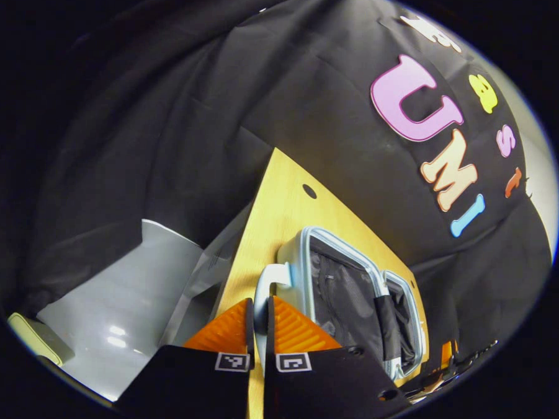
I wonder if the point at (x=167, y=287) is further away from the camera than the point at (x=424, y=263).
no
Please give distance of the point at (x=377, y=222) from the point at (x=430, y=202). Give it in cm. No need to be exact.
27
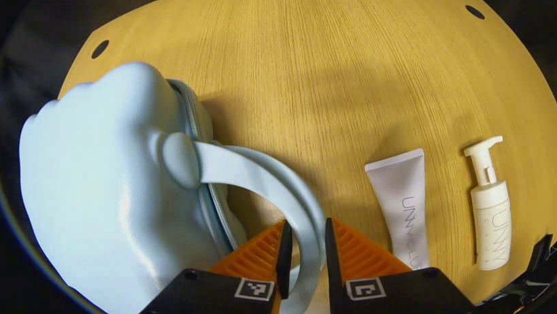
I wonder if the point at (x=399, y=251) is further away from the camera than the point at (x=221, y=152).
yes
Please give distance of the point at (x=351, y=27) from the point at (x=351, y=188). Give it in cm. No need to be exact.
23
